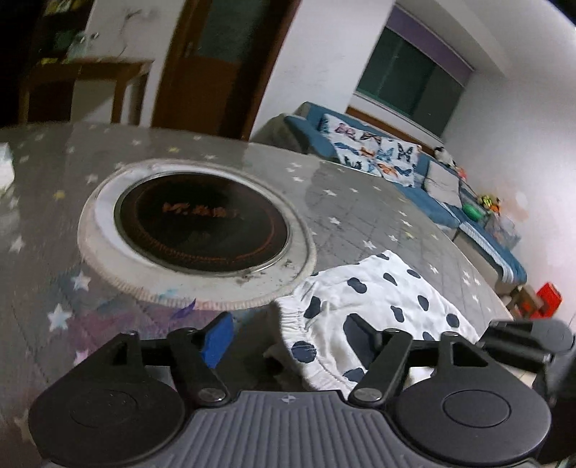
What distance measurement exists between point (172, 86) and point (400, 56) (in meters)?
2.694

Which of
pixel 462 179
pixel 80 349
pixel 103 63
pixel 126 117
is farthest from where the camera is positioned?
pixel 462 179

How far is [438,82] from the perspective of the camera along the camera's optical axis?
273.6cm

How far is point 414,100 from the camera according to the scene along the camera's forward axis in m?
2.923

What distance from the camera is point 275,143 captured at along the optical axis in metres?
2.069

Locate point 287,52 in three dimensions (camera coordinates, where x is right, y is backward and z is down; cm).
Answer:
(-0.9, -177.2, -165.5)

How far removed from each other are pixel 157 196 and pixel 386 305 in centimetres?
32.1

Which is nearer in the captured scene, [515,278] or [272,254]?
[272,254]

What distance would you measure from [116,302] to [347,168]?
0.711 meters

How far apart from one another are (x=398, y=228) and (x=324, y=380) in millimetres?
440

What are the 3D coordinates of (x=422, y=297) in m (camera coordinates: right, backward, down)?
(0.161, -0.290, 0.055)

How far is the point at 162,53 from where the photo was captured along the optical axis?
1508mm

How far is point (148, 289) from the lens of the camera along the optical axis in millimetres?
217

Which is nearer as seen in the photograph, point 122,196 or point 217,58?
point 122,196

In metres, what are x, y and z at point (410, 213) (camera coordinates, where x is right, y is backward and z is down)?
(0.318, -0.645, -0.098)

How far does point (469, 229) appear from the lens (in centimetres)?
224.6

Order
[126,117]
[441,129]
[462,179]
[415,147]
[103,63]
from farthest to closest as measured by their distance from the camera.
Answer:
[441,129] > [462,179] > [415,147] > [126,117] > [103,63]

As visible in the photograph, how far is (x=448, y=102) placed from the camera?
2.949m

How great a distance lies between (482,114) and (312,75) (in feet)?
8.356

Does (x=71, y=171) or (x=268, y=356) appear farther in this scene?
(x=71, y=171)

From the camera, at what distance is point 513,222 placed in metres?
2.291

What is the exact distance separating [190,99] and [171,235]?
2.346m

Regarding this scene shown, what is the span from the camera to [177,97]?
1.981 meters
